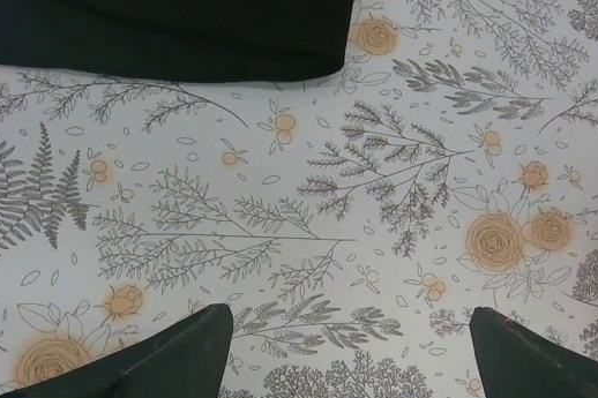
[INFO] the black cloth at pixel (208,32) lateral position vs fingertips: 89 mm to the left
